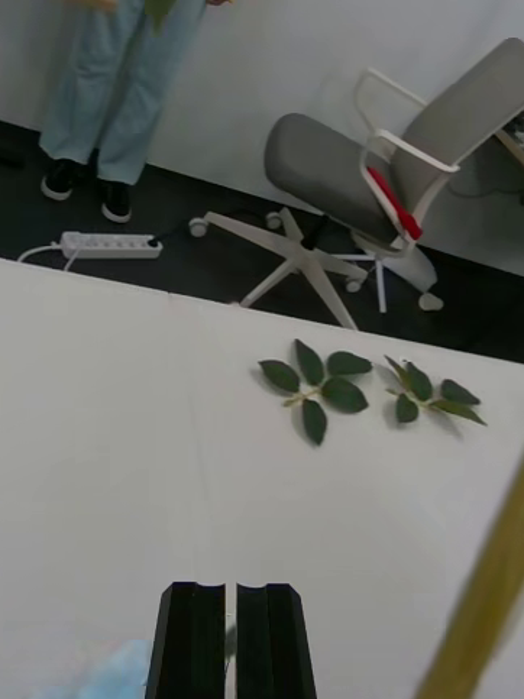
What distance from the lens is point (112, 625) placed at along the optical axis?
332mm

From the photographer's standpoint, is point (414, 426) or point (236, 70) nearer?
point (414, 426)

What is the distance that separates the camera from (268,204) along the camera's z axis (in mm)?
2359

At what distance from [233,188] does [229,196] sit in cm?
4.8

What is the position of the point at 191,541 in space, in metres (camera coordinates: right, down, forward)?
(-0.048, 0.130, 0.391)

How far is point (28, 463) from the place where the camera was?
0.37m

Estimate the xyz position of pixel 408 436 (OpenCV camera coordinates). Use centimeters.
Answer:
(14.5, 8.6, 57.8)

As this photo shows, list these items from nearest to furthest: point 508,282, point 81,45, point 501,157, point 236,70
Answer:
point 81,45 < point 236,70 < point 501,157 < point 508,282

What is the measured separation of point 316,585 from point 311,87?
1.94 m

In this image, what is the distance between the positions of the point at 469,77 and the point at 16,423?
5.719 feet

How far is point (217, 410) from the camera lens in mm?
479

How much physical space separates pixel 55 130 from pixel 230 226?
0.65 metres

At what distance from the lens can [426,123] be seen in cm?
173.6

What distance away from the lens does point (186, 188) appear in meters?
2.14

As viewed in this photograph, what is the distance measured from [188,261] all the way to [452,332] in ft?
3.86

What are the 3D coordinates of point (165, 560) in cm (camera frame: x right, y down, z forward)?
(-6.3, 13.7, 37.3)

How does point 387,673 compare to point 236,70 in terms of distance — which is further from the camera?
point 236,70

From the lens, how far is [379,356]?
2.115ft

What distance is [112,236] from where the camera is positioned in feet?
5.53

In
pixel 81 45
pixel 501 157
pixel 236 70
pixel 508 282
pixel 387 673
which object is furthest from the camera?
pixel 508 282

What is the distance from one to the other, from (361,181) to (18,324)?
55.62 inches

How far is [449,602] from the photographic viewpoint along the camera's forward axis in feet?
1.52
